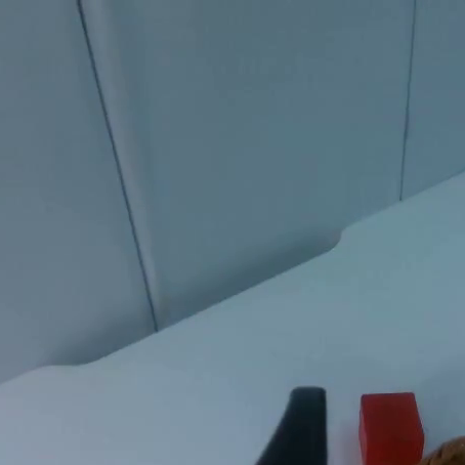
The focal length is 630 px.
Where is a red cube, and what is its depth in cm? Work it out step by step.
Pixel: (390, 432)
Endpoints: (360, 433), (423, 433)
Apparent size = 423 - 360 = 63 px
Real size ≈ 5.3 cm
Depth = focal length · real size / apparent size = 630 · 5.3 / 63 = 53.0 cm
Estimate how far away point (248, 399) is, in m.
0.62
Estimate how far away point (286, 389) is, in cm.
63.3
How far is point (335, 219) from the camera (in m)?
0.85
